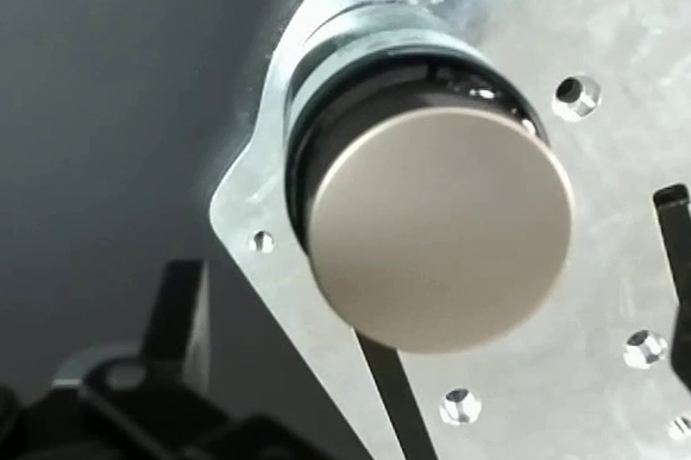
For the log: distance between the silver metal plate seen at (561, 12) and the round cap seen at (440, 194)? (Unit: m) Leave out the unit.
0.14
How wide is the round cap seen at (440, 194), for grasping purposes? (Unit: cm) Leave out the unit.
5
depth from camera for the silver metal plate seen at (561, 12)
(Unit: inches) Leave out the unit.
11
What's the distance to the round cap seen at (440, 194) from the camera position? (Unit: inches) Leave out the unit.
7
